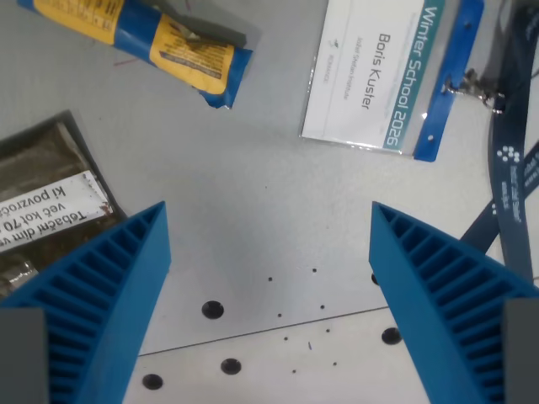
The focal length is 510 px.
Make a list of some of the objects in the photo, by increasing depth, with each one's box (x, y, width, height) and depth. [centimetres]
blue yellow wrapper: [18, 0, 234, 108], 31.0 cm
name badge with lanyard: [302, 0, 182, 162], 34.1 cm

